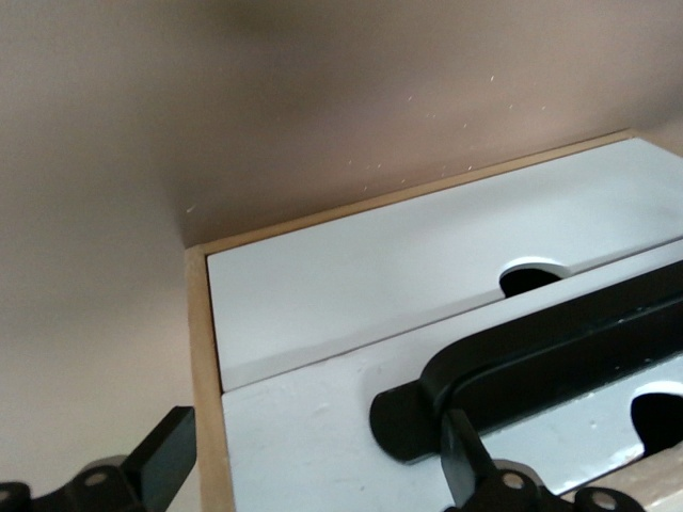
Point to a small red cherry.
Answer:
not in the image
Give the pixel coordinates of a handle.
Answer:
(512, 368)
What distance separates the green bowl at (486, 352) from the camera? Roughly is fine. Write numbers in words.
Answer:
not in view
